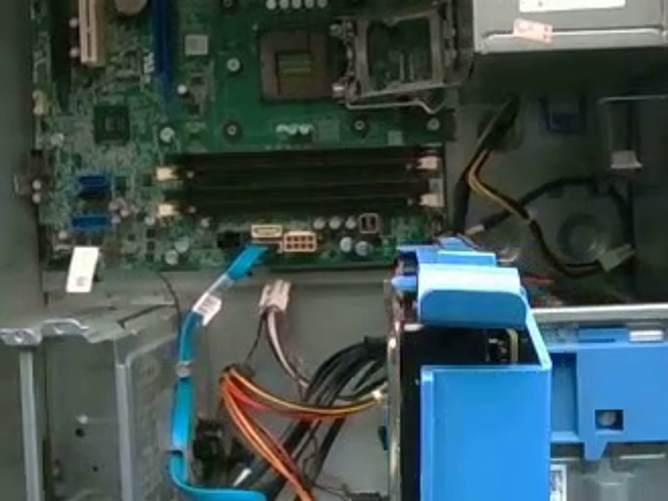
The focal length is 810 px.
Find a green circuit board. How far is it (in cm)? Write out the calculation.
Pixel: (199, 132)
Endpoints: (35, 65), (435, 60)
Apparent size = √((435 - 35)² + (65 - 60)²) = 400 px
True size ≈ 23.5 cm
Distance from the camera = focal length × true size / apparent size = 810 × 23.5 / 400 = 47.6 cm
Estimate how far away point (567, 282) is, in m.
0.462
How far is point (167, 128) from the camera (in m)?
0.467
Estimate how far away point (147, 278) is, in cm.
47.4
